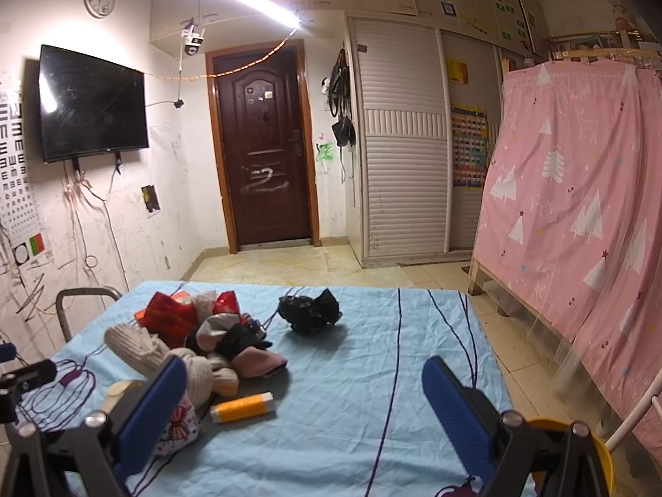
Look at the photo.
required jaw opening for the crumpled black bag: 46 millimeters
farthest of the orange-yellow cylinder and the crumpled black bag: the crumpled black bag
the crumpled black bag len: 69 millimeters
